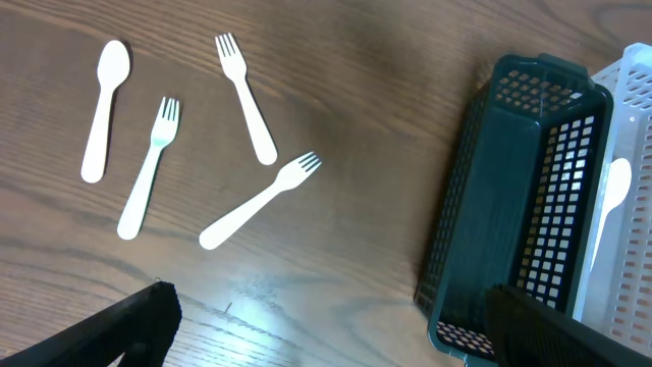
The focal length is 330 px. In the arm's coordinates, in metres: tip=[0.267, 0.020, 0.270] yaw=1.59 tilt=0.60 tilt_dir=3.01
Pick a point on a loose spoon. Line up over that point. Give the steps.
Loose spoon: at (102, 112)
Where the gripper would land: (301, 248)
Gap right in the picture ≈ -0.226 m
Gap up in the picture ≈ 0.149 m
Picture right, in the arm's axes = (cos(yaw), sin(yaw)) = (cos(1.59), sin(1.59)) = (-0.019, 1.000)
Picture up, in the arm's axes = (-sin(yaw), cos(yaw)) = (-1.000, -0.019)
Move = gap right × picture right + gap up × picture up = -0.226 × (-0.019, 1.000) + 0.149 × (-1.000, -0.019) = (-0.145, -0.229) m
Target = tip + move = (0.267, 0.020) + (-0.145, -0.229) = (0.122, -0.209) m
Length of the move = √((-0.145)² + (-0.229)²) = 0.271 m
Already lined up (within 0.02 m)? 0.271 ≥ 0.02, so no
